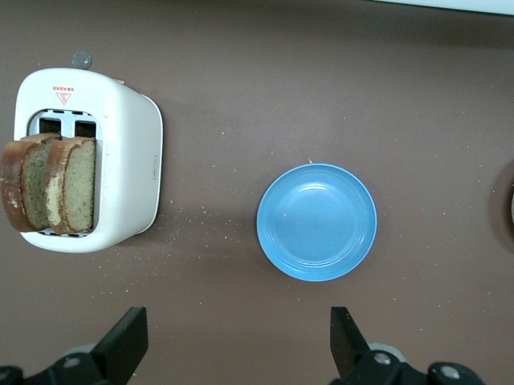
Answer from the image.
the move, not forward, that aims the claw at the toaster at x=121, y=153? left 156mm / up 95mm
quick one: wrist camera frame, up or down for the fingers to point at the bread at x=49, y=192 up
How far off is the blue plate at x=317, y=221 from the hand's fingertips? 384mm
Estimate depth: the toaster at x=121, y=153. 372mm
